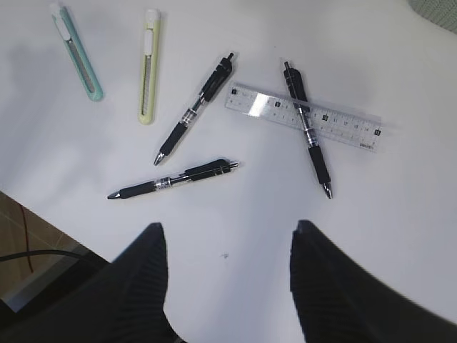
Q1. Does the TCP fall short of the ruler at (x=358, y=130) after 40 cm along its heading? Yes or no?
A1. No.

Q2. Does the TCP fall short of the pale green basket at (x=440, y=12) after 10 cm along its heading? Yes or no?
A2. Yes.

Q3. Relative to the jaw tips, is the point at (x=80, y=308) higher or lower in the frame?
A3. Lower.

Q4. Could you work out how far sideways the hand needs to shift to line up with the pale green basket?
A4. 19.9 cm right.

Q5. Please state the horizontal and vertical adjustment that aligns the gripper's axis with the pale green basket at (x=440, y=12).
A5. 19.9 cm right and 6.1 cm up.

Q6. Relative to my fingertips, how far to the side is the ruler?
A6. 13.3 cm right.

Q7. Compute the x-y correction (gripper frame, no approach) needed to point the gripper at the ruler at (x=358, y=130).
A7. 13.3 cm right and 4.5 cm down.

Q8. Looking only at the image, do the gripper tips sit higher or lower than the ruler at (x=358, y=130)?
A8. Lower.

